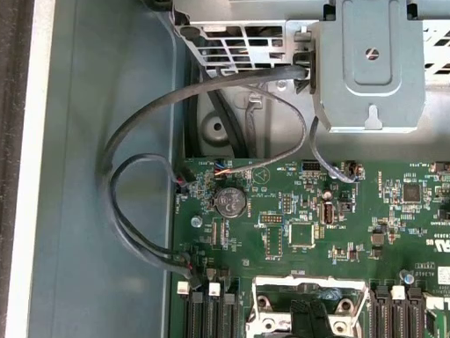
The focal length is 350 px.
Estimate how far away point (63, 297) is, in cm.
12.7
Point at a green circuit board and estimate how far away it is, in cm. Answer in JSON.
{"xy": [412, 218], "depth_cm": 23.4}
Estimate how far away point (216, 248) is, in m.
0.240
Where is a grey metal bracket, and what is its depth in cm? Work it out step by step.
Position in the image: (371, 71)
Edges: (316, 45), (422, 45)
Size in the image = 422 - 316 = 106 px
Physical size: about 4.9 cm
Distance = focal length * physical size / size in the image = 350 * 4.9 / 106 = 16.2 cm
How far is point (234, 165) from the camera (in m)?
0.247
